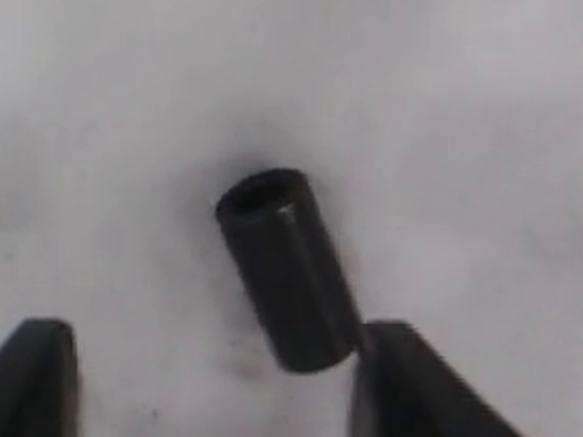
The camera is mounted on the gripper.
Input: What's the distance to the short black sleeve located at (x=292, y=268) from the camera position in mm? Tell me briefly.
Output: It's about 166 millimeters away.
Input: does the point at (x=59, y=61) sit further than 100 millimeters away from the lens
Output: Yes.
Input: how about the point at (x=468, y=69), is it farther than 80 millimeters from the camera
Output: Yes.
